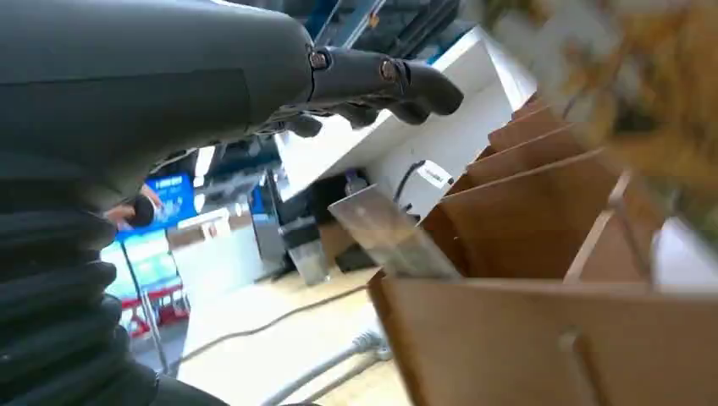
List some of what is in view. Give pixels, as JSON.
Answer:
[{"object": "holder", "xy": [541, 212]}, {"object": "grey card", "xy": [384, 233]}]

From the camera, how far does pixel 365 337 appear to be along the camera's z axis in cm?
25.0

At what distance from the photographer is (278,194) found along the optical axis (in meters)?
1.128

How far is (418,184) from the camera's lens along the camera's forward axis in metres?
0.780

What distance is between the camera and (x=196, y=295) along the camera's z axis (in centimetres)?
134.3
